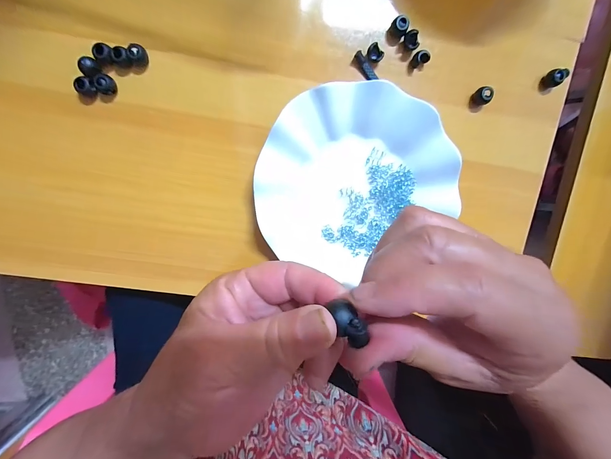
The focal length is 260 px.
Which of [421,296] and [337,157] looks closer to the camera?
[421,296]

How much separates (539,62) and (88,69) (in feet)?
1.382

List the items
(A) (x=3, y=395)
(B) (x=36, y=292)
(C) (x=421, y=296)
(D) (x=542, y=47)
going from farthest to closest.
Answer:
(A) (x=3, y=395), (B) (x=36, y=292), (D) (x=542, y=47), (C) (x=421, y=296)

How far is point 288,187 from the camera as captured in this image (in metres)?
0.245

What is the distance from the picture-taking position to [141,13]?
223 millimetres

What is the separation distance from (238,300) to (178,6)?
0.252m

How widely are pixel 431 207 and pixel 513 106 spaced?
0.495 ft

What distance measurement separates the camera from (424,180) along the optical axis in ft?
0.821

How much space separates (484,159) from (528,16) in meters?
0.141

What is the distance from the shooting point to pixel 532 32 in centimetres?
26.7

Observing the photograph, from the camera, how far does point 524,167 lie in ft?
0.924

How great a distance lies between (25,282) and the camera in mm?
668

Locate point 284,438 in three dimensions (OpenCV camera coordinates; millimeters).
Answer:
(-18, 181, 230)

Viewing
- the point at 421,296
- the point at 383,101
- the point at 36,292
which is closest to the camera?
the point at 421,296

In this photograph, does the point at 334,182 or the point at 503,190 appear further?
the point at 503,190

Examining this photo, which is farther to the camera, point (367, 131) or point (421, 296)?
point (367, 131)

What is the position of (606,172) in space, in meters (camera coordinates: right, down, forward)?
(0.315, -0.060, 0.277)

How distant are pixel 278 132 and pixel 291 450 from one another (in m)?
0.268

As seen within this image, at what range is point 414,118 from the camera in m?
0.236

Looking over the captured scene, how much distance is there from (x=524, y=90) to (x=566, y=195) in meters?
0.121

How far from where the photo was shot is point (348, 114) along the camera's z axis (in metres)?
0.237

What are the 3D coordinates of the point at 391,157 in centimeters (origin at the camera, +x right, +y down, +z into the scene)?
(8.2, -6.8, 25.2)

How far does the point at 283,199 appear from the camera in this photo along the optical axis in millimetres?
245
